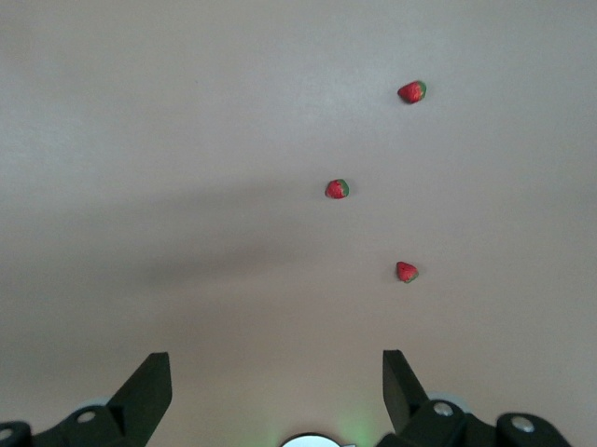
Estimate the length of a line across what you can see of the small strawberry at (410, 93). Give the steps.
Actual span: about 3.6 cm
Opposite edges: (402, 98), (425, 86)
Span in the image = sqrt((425 - 402)^2 + (98 - 86)^2) = 26 px
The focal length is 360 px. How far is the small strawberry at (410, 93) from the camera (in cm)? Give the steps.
Depth = focal length * actual span / span in the image = 360 * 3.6 / 26 = 49.8 cm
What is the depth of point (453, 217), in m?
0.601
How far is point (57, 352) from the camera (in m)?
0.659
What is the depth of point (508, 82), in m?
0.546
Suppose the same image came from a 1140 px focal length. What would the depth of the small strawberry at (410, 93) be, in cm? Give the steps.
Depth = focal length * actual span / span in the image = 1140 * 3.6 / 26 = 157.8 cm
